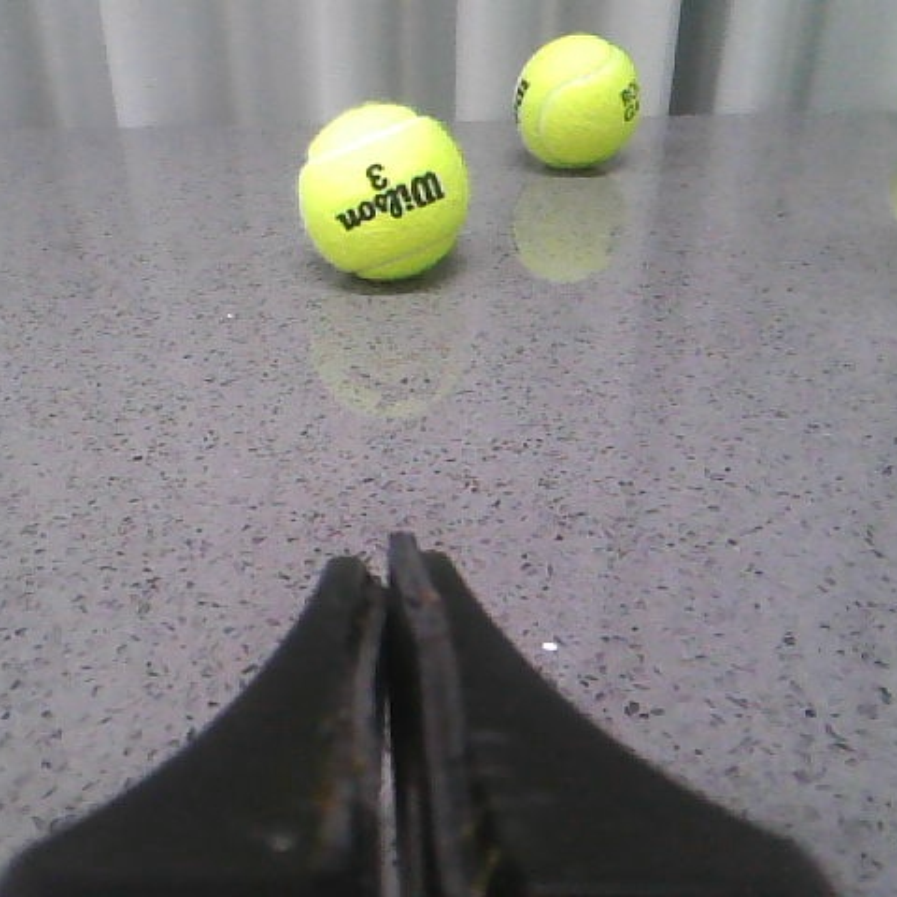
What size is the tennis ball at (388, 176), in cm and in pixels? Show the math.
Actual size ≈ 6.7 cm
Opposite edges: (354, 274), (412, 110)
Size in the image = √((412 − 354)² + (274 − 110)²) = 174 px
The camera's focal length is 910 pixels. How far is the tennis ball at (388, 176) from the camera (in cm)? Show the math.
Depth = focal length × actual size ÷ size in the image = 910 × 6.7 ÷ 174 = 35.0 cm
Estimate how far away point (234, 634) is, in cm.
20.2
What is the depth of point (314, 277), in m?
0.386
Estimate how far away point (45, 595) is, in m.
0.216
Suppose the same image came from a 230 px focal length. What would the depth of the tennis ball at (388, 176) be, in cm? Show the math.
Depth = focal length × actual size ÷ size in the image = 230 × 6.7 ÷ 174 = 8.9 cm
